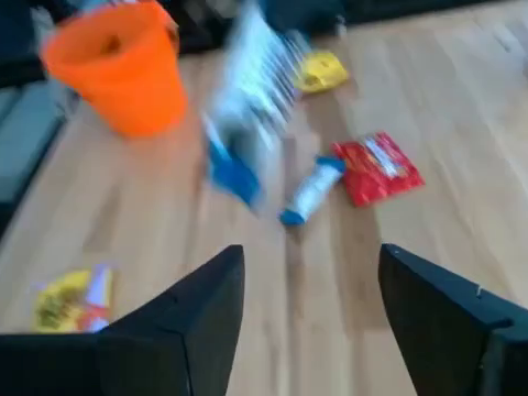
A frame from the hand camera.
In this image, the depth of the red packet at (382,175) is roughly 13.8 inches.
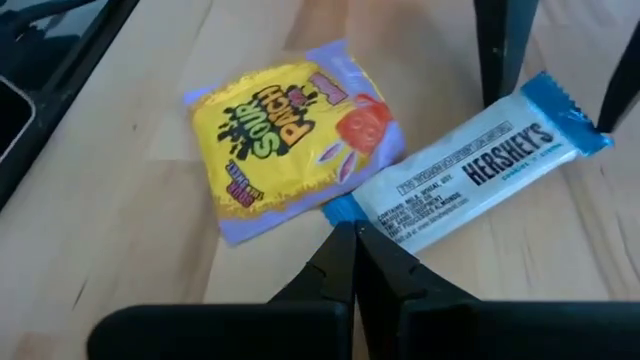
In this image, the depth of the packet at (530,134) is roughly 4.3 inches.
